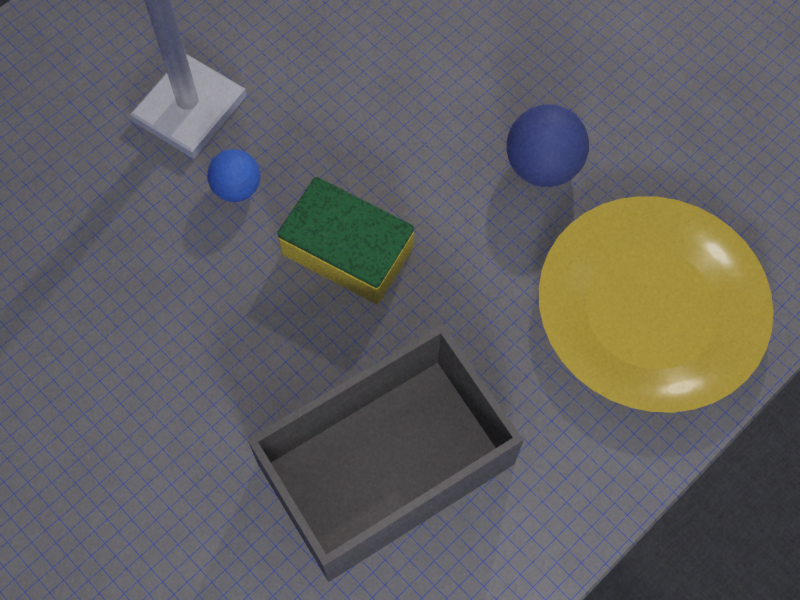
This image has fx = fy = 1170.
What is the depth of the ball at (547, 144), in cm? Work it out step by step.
True size: about 6.5 cm
Edges: (547, 104), (547, 186)
Size in pixels = 186 - 104 = 82 px
Distance = focal length * true size / size in pixels = 1170 * 6.5 / 82 = 92.7 cm
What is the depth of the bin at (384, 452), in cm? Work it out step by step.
True size: about 16.5 cm
Edges: (286, 511), (488, 390)
Size in pixels = sqrt((488 - 286)^2 + (511 - 390)^2) = 235 px
Distance = focal length * true size / size in pixels = 1170 * 16.5 / 235 = 82.1 cm
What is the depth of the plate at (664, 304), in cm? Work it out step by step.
True size: about 18.2 cm
Edges: (539, 304), (772, 304)
Size in pixels = 772 - 539 = 233 px
Distance = focal length * true size / size in pixels = 1170 * 18.2 / 233 = 91.4 cm
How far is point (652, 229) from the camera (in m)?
0.943
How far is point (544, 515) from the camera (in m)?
0.863
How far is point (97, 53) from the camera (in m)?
1.017
